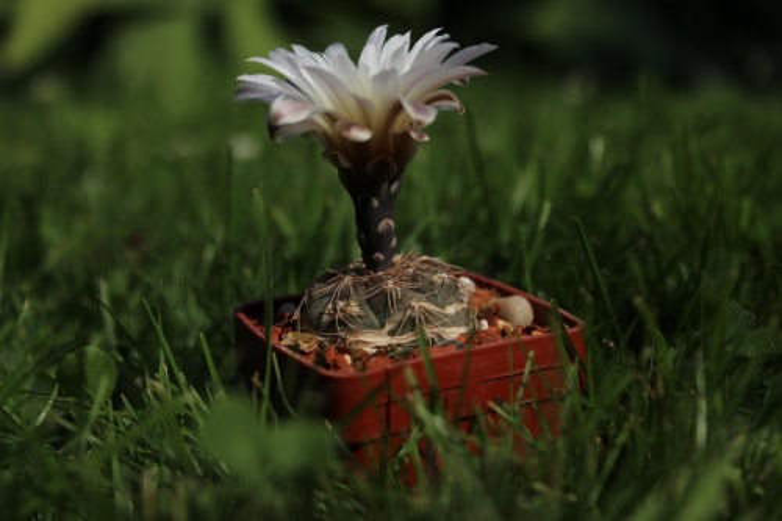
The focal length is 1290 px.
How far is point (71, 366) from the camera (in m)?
0.29
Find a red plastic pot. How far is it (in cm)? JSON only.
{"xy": [391, 385], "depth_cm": 25.5}
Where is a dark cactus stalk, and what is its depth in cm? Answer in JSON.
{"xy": [374, 210], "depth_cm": 27.9}
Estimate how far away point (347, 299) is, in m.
0.28
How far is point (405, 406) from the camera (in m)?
0.26
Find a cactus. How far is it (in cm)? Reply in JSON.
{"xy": [387, 305], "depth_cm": 27.4}
